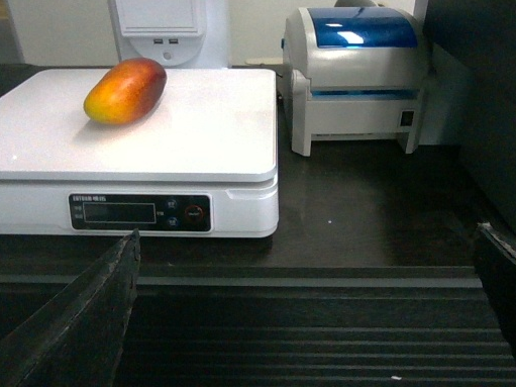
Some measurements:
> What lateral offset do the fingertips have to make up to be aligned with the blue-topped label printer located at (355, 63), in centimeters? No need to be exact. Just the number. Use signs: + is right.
9
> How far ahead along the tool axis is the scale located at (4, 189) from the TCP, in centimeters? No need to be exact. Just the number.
23
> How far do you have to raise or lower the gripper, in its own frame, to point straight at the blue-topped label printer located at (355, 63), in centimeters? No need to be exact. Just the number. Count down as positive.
8
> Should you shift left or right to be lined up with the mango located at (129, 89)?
left
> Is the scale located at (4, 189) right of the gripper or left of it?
left
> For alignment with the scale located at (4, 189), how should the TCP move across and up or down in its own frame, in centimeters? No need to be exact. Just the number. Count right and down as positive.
(-25, 15)
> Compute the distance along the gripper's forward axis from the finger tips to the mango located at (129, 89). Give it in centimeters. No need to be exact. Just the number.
32
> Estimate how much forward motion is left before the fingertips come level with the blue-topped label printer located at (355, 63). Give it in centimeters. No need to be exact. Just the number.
40
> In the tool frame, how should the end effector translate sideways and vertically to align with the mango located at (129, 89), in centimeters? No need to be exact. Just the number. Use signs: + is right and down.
(-16, 9)
